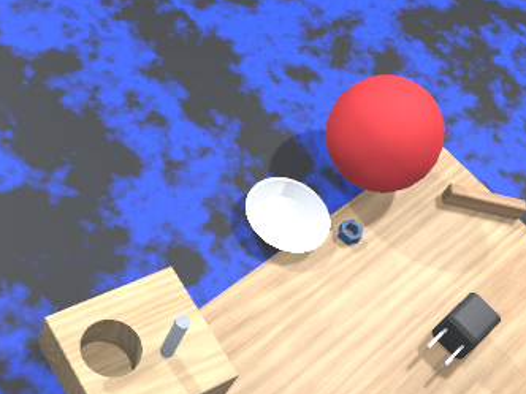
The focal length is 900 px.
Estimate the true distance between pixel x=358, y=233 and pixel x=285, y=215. Around 4 centimetres
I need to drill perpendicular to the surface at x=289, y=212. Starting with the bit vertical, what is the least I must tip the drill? Around 0 deg
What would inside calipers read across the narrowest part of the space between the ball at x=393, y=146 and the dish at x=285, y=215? Around 2 centimetres
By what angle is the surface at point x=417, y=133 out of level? Around 37 deg
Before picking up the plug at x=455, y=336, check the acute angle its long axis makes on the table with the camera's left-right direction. Around 46 deg
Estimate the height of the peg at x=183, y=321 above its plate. Around 3 centimetres
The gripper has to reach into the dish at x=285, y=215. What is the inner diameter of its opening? Around 5 centimetres
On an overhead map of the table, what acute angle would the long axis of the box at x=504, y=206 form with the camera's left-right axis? Around 1 deg
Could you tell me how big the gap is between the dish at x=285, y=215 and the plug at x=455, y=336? Around 8 centimetres
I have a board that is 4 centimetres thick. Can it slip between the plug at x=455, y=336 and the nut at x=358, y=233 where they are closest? Yes
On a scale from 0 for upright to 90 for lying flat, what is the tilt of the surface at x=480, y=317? Around 90 deg
